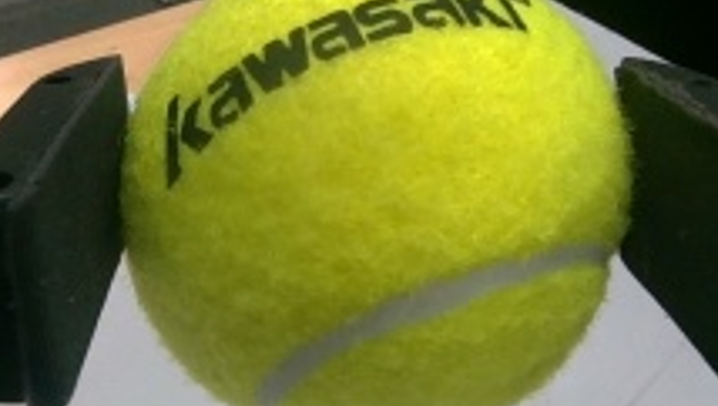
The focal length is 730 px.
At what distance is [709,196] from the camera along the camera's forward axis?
0.273 feet

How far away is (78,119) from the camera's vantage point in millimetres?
80

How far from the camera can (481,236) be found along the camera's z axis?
6.6cm

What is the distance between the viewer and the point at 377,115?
0.065 m

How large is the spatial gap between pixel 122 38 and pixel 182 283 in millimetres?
458

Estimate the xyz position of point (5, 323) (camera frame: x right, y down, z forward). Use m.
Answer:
(-0.036, 0.012, 0.072)

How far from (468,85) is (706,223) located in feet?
0.117

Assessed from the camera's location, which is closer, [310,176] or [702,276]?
[310,176]

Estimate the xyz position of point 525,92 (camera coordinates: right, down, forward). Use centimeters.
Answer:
(1.6, -1.1, 7.0)

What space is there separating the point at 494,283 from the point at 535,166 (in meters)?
0.012

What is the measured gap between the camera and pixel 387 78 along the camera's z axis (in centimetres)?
6.6

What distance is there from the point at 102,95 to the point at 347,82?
0.119ft

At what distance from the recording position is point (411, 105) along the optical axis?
0.215 feet

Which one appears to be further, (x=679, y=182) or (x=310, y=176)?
(x=679, y=182)

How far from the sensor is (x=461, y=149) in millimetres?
66

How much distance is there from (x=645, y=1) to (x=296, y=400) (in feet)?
4.325

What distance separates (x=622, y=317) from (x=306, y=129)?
12.74 inches

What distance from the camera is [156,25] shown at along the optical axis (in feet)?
1.671

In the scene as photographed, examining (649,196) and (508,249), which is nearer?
(508,249)

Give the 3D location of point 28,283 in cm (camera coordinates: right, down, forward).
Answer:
(-3.2, 0.8, 7.0)

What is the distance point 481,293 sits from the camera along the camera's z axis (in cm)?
6.8
